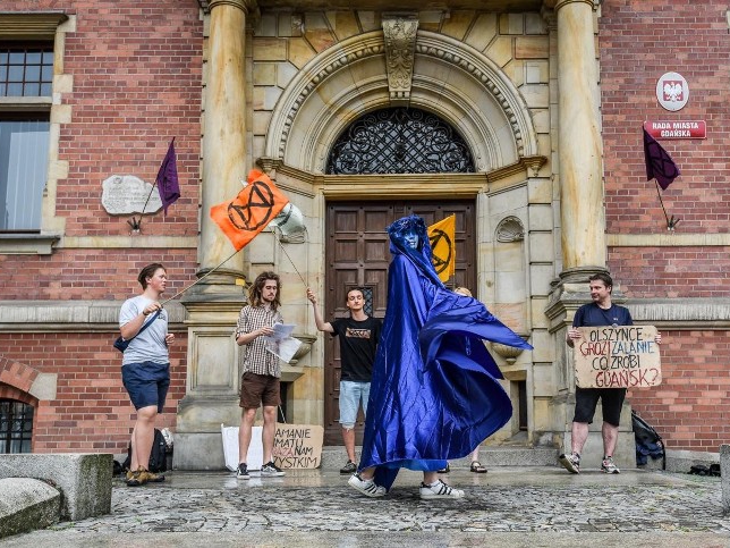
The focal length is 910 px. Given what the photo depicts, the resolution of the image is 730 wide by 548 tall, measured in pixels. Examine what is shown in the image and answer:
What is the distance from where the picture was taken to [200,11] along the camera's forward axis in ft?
37.6

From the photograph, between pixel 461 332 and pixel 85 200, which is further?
pixel 85 200

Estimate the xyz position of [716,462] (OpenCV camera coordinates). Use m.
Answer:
(3.46, 1.85, 8.85)

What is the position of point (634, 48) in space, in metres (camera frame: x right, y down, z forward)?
(3.36, -2.82, 11.28)

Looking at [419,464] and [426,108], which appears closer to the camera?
[419,464]

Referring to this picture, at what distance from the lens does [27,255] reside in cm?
1108

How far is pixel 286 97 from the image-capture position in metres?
11.3

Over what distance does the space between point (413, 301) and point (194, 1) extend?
6872 mm

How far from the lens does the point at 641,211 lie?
10.9m

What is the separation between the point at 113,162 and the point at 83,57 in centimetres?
144

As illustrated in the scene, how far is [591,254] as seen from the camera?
33.1ft

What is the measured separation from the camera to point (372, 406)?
6.10 meters

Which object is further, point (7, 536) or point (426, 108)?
point (426, 108)

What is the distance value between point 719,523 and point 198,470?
19.0 ft

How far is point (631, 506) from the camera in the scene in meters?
5.79

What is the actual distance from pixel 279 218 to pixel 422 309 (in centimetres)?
312

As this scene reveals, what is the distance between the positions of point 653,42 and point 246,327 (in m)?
6.52

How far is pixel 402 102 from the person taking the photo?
11.8 meters

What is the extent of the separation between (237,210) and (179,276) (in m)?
2.57

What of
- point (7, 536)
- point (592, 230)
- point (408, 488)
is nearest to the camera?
point (7, 536)

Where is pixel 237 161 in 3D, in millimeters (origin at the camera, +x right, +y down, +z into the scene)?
(-1456, -1283, 10475)

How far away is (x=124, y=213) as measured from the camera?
11.1 m

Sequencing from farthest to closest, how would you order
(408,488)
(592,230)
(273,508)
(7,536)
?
(592,230) > (408,488) > (273,508) > (7,536)
